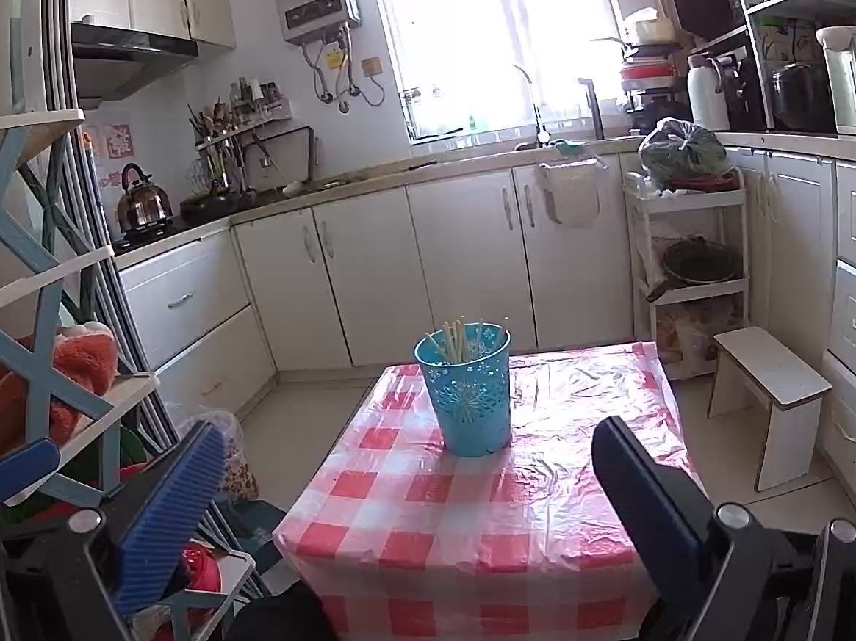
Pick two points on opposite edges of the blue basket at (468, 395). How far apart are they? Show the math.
Physical size ≈ 11.0 cm
Edges: (428, 390), (509, 389)
Size in pixels = sqrt((509 - 428)^2 + (390 - 389)^2) = 81 px
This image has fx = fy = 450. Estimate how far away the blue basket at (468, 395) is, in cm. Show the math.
Depth = focal length * physical size / size in pixels = 450 * 11.0 / 81 = 61.1 cm
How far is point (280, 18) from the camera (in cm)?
176.9
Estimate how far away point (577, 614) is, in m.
0.390
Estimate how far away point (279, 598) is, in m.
0.492
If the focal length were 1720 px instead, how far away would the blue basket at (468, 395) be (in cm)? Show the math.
Depth = focal length * physical size / size in pixels = 1720 * 11.0 / 81 = 233.6 cm
